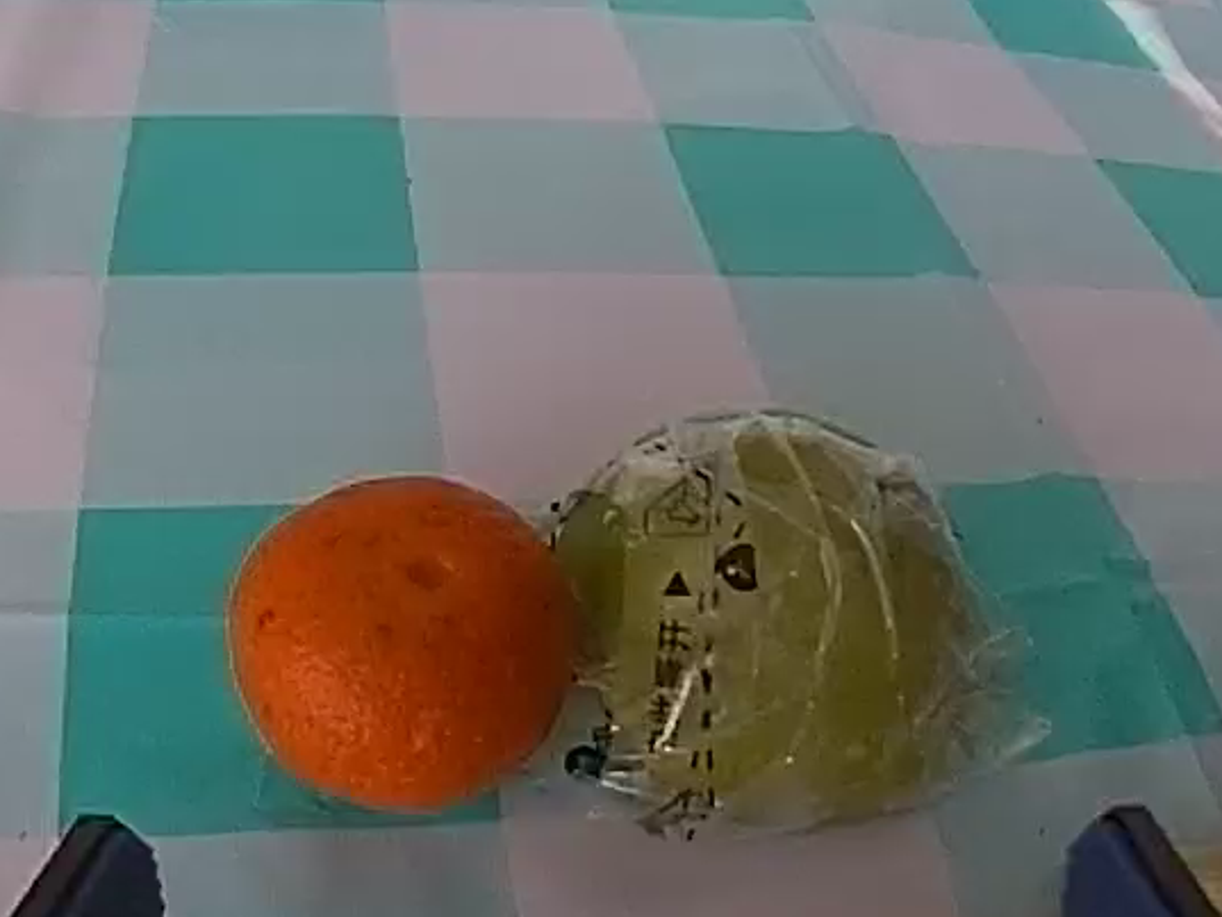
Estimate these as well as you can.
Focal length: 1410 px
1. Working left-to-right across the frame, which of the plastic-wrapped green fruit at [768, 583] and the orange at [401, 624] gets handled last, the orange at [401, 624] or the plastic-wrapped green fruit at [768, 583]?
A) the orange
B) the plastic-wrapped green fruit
B
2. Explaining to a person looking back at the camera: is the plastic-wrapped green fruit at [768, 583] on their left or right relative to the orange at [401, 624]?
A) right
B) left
B
